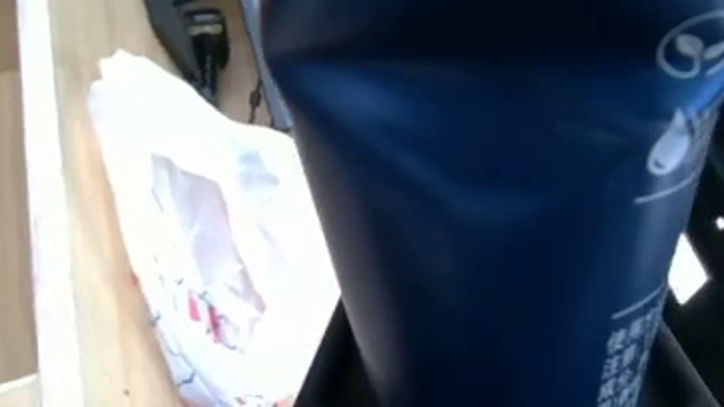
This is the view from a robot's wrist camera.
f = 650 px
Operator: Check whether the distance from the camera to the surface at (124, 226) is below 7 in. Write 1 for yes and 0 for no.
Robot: 0
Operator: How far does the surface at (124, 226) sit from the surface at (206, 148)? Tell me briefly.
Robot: Estimated: 8.6 in.
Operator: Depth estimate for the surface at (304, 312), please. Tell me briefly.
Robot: Depth: 25.7 in.
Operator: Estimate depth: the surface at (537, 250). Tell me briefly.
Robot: The depth is 2.0 in.
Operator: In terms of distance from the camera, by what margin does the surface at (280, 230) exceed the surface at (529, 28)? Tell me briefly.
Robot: I'd say 25.9 in.
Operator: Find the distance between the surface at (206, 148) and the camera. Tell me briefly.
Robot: 24.6 in.
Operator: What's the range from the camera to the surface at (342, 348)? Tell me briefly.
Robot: Depth: 3.6 in.
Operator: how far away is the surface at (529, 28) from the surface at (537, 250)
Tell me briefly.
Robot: Somewhere around 0.6 in.
